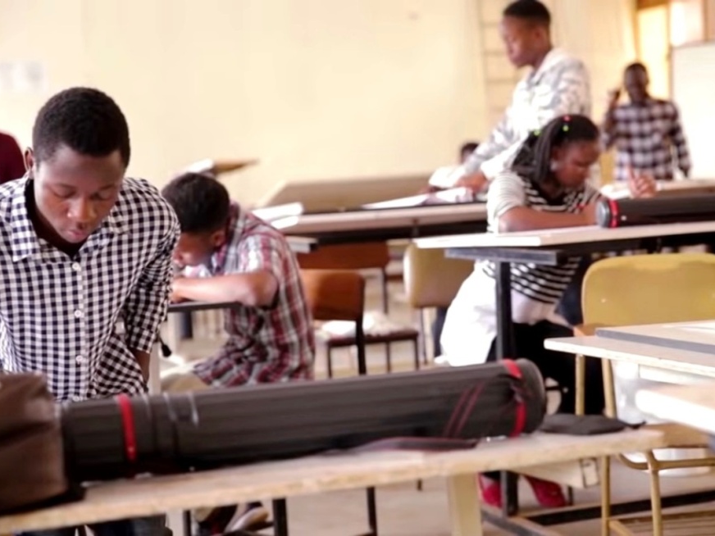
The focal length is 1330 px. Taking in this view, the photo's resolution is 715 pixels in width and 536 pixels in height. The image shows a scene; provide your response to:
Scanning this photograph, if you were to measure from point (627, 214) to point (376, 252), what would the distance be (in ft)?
5.07

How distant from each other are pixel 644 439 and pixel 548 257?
6.13 ft

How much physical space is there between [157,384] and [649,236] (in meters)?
1.44

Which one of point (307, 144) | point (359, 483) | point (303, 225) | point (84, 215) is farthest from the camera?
point (307, 144)

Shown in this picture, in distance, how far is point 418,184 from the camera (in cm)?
819

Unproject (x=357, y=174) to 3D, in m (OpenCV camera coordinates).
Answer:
(0.00, -0.71, 10.17)

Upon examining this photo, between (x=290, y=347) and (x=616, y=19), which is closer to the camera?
(x=290, y=347)

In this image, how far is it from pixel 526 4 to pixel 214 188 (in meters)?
1.87

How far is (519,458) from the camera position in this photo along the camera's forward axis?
1473 millimetres

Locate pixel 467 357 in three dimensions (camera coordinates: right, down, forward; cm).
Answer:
(32, 26, 391)

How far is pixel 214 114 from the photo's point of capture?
32.4 ft

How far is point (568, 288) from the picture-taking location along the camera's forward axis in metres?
4.67

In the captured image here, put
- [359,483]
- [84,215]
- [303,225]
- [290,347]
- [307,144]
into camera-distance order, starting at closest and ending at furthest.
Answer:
1. [359,483]
2. [84,215]
3. [290,347]
4. [303,225]
5. [307,144]

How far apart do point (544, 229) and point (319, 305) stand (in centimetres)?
71

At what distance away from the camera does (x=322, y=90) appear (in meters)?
10.2

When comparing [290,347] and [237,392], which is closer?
[237,392]

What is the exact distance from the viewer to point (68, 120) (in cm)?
191

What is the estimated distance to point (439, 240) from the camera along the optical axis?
387 cm

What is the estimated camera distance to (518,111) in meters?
4.90

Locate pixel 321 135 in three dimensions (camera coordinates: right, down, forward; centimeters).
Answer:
(-28, -101, 1017)

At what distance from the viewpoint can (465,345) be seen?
12.9ft

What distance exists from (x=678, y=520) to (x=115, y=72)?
22.6 feet

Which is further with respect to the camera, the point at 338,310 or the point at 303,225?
the point at 303,225
